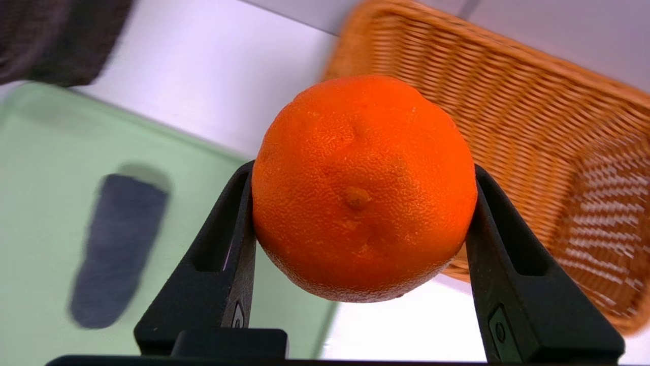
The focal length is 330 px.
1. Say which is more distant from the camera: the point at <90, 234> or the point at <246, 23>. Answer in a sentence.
Of the two, the point at <90, 234> and the point at <246, 23>, the farther is the point at <246, 23>.
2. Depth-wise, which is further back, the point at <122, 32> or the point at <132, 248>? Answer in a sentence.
For the point at <122, 32> versus the point at <132, 248>, the deeper object is the point at <122, 32>.
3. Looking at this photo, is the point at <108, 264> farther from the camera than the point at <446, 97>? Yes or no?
no
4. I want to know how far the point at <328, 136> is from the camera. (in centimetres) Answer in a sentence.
The point at <328, 136> has a depth from the camera of 8.5 centimetres.
